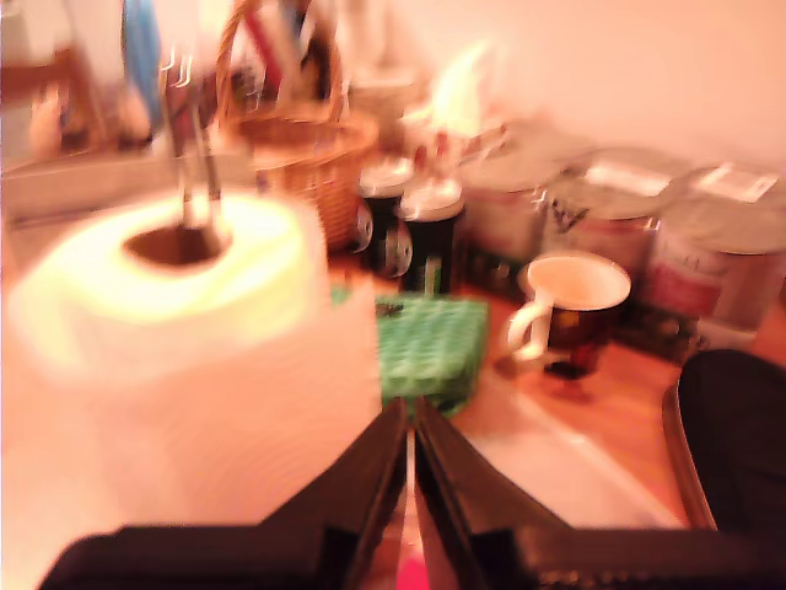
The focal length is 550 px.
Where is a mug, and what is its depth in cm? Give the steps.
Position in the image: (577, 289)
Opposite edges: (546, 370), (584, 254)
Apparent size = √((584 − 546)² + (370 − 254)²) = 122 px
Real size ≈ 10.8 cm
Depth = focal length × real size / apparent size = 550 × 10.8 / 122 = 48.7 cm
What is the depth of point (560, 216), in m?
0.501
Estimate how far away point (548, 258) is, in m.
0.488
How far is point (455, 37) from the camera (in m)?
0.715
